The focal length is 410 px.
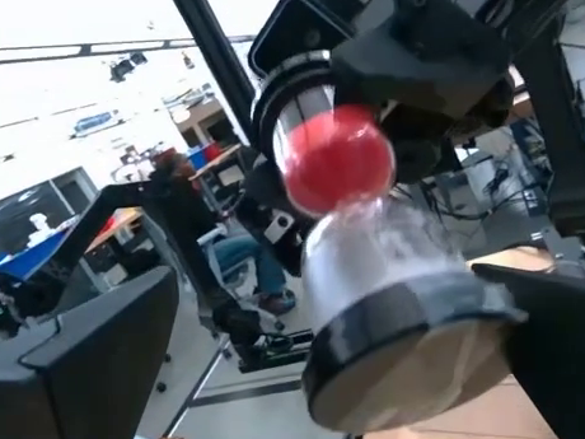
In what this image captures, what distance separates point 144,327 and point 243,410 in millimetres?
2303

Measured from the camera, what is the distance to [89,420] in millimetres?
70

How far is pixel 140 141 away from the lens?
455.8cm

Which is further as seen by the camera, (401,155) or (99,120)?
(99,120)

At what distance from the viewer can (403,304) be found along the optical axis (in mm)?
68

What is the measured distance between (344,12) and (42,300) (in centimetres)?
66.0

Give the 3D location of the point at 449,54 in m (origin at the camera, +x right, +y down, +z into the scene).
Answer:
(0.059, -0.062, 0.155)

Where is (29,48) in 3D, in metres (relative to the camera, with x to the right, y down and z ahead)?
(-2.130, -1.382, 3.293)

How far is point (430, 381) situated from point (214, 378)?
8.919 ft

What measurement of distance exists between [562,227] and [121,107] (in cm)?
467.1

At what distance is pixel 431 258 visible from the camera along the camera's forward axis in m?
0.077

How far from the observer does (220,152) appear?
476.9 centimetres

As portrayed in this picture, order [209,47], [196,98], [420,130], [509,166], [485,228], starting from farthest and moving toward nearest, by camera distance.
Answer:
[196,98], [509,166], [485,228], [209,47], [420,130]

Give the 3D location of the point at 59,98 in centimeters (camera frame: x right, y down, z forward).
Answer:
(-235.7, -122.1, 411.8)

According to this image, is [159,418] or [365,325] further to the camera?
[159,418]

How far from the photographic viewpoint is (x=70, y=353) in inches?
2.55

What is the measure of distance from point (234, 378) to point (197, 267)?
1927 millimetres

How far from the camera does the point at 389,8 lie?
16.0 centimetres

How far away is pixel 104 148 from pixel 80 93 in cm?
59.7

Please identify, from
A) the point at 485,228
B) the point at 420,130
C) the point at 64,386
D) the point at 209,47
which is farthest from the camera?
the point at 485,228

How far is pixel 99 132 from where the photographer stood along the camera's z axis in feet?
14.227

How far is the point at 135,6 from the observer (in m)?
4.115

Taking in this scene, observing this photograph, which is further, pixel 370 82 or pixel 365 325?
pixel 370 82
